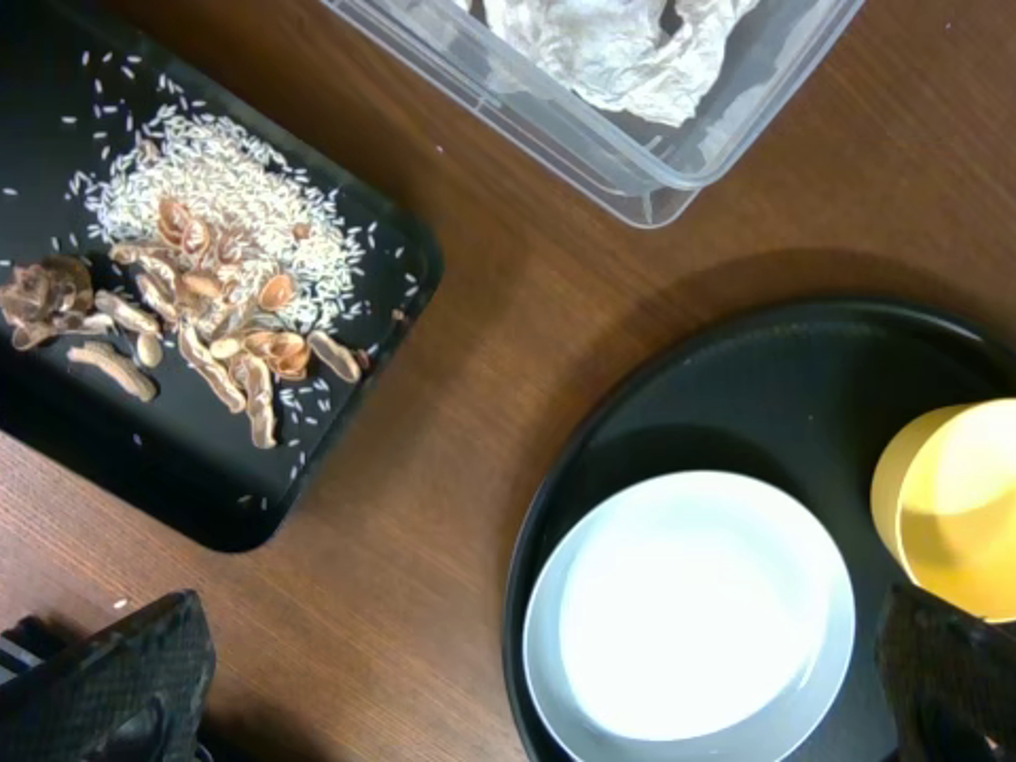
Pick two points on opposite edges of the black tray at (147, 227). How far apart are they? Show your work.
Actual size ≈ 19.6 cm
Edges: (17, 436), (231, 95)
Size in pixels = sqrt((231 - 17)^2 + (436 - 95)^2) = 403 px
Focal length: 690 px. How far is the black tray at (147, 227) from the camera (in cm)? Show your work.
Depth = focal length * actual size / size in pixels = 690 * 19.6 / 403 = 33.6 cm
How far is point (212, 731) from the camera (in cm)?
37.1
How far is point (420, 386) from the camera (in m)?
0.365
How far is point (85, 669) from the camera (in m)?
0.071
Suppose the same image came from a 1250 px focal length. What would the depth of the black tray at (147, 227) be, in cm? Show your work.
Depth = focal length * actual size / size in pixels = 1250 * 19.6 / 403 = 60.8 cm
